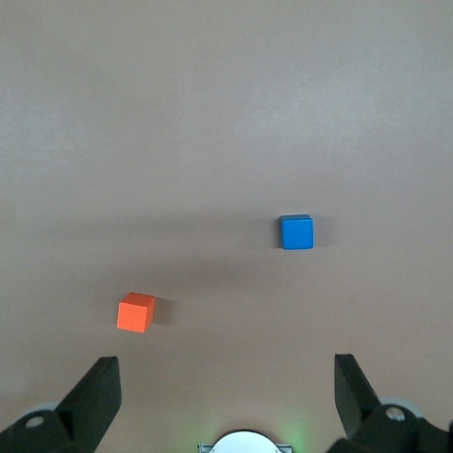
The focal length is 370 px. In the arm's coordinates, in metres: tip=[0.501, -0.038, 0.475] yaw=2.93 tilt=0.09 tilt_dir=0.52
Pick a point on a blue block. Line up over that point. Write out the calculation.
Blue block: at (296, 226)
Spot straight below the gripper: (261, 212)
Offset right in the picture: about 0.058 m
Offset up in the picture: about -0.016 m
Picture right, in the arm's axes = (cos(yaw), sin(yaw)) = (cos(2.93), sin(2.93)) = (-0.978, 0.210)
Picture up, in the arm's axes = (-sin(yaw), cos(yaw)) = (-0.210, -0.978)
Move = offset right * picture right + offset up * picture up = 0.058 * (-0.978, 0.210) + (-0.016) * (-0.210, -0.978) = (-0.053, 0.028) m
Goal = tip + move = (0.501, -0.038) + (-0.053, 0.028) = (0.448, -0.010) m
Distance to move = sqrt((-0.053)^2 + 0.028^2) = 0.060 m
Already lined up (within 0.02 m)? 0.060 >= 0.02, so no
